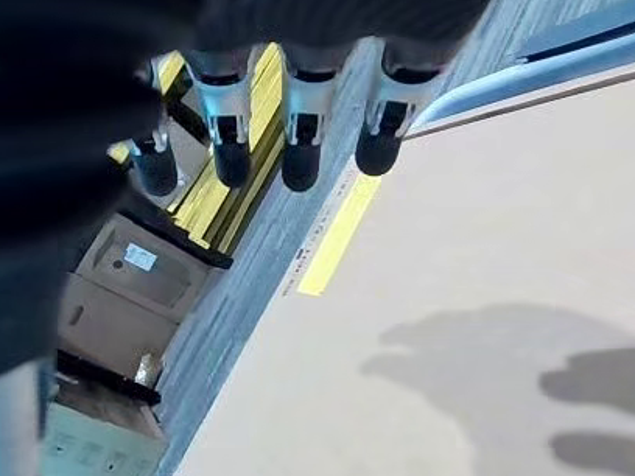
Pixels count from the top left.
Operator: Given the spot at x=556, y=458 and the spot at x=344, y=38, return the one closer to the camera.
Robot: the spot at x=344, y=38
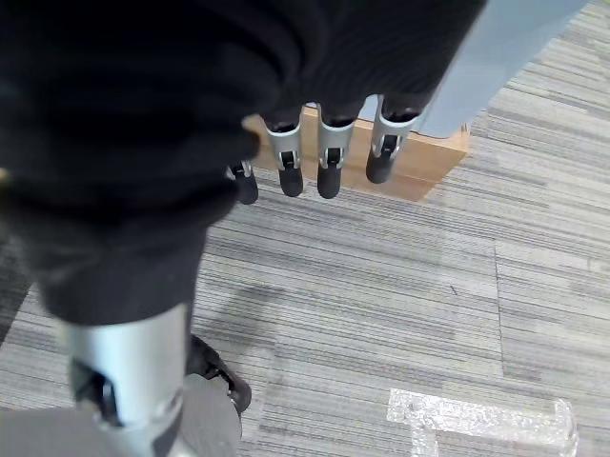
Operator: Given the spot at x=138, y=413 and the spot at x=501, y=141, return the one closer to the camera.
Robot: the spot at x=138, y=413
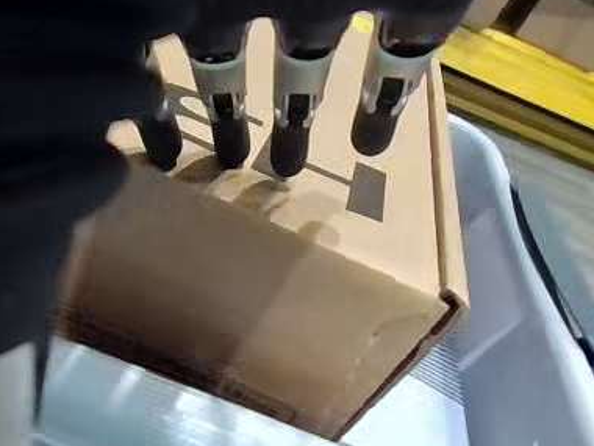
Operator: Given the spot at x=254, y=7 and the spot at x=50, y=93, return the one closer to the camera.
Robot: the spot at x=50, y=93
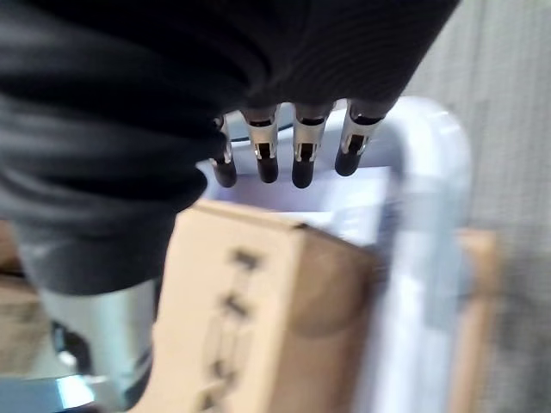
Operator: Given the spot at x=475, y=19 and the spot at x=512, y=269, return the one closer to the camera.
Robot: the spot at x=512, y=269
